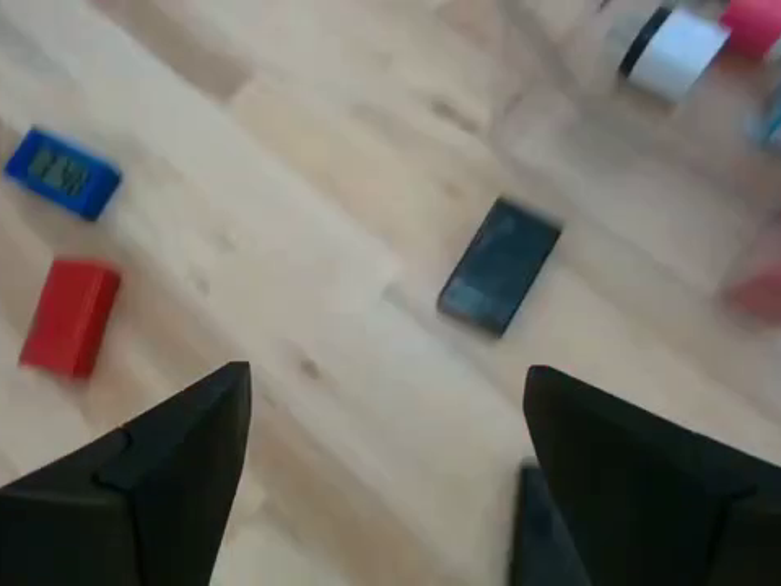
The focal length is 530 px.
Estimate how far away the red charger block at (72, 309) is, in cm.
27.4
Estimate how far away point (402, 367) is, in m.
0.262
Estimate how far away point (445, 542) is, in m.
0.239
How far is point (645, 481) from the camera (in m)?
0.070
